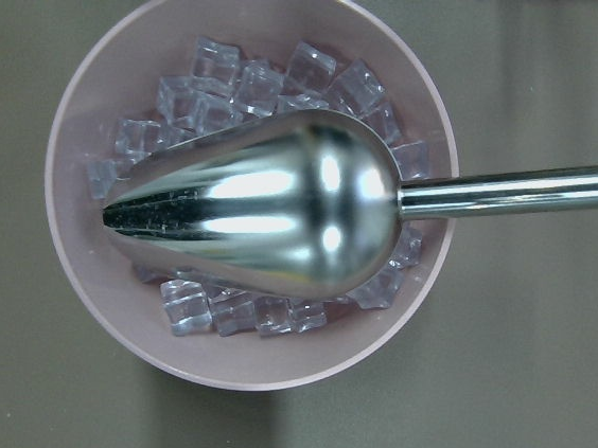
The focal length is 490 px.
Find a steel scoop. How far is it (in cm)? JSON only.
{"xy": [288, 203], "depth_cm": 22.4}
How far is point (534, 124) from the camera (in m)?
0.330
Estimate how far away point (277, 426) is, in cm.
34.3
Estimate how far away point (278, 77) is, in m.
0.273
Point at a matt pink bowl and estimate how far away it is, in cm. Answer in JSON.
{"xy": [150, 47], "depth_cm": 25.1}
